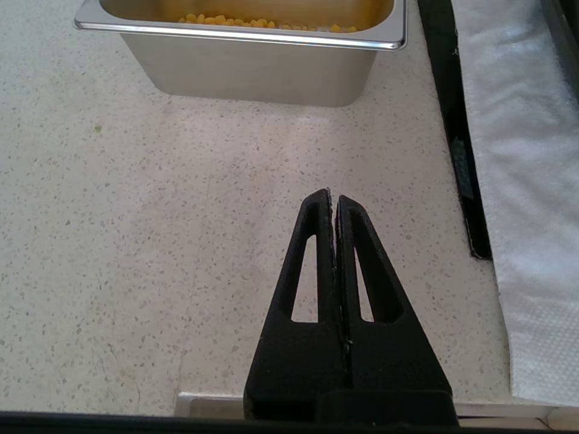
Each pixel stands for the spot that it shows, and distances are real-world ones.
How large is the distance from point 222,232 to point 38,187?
16.6cm

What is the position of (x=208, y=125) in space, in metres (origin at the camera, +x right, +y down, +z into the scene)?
(-0.073, -0.082, 0.354)

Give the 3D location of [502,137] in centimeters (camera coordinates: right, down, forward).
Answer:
(18.2, -6.8, 33.2)

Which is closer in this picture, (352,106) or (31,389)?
(31,389)

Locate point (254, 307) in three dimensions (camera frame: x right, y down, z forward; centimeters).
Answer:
(-2.5, 6.3, 27.3)

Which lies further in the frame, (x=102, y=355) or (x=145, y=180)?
(x=145, y=180)

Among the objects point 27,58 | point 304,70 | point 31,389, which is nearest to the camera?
point 31,389

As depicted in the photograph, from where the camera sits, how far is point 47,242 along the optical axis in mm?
303

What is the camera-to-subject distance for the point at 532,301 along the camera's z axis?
0.266m

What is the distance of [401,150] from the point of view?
33.4 centimetres

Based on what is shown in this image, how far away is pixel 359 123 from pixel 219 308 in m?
0.200

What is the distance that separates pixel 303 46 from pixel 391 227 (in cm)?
15.0

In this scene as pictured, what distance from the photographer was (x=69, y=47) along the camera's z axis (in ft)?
1.359

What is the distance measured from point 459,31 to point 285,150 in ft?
0.745

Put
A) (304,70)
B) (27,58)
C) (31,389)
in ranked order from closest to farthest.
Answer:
(31,389) → (304,70) → (27,58)

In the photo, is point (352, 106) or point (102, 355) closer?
point (102, 355)

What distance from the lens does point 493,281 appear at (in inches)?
10.91

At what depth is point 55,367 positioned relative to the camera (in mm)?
259

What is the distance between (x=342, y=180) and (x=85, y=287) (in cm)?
21.3

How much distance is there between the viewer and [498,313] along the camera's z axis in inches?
10.48

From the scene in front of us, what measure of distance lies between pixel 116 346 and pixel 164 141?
175 millimetres

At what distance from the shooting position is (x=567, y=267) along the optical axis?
0.275 m

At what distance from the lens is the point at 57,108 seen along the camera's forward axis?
1.218 feet
